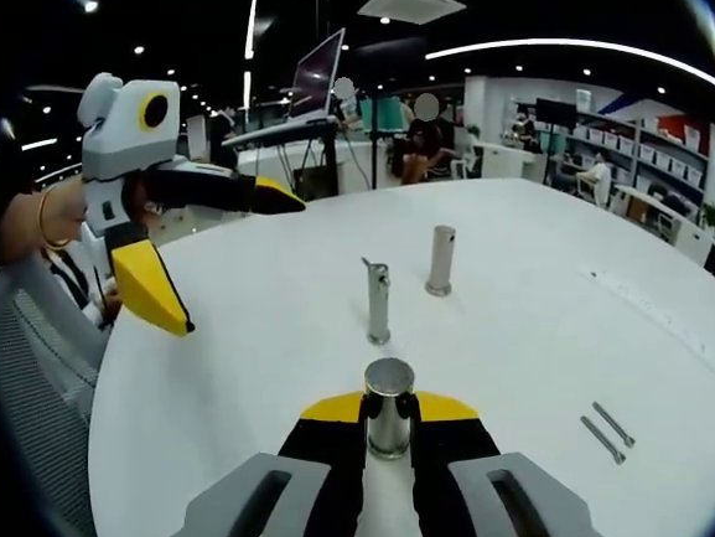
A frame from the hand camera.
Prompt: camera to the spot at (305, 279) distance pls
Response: approximately 27.8 centimetres

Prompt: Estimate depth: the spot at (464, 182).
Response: approximately 67.7 centimetres

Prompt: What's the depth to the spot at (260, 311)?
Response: approximately 23.4 centimetres

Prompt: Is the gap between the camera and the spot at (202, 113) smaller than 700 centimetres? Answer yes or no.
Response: yes

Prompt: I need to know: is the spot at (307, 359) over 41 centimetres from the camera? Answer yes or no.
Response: no

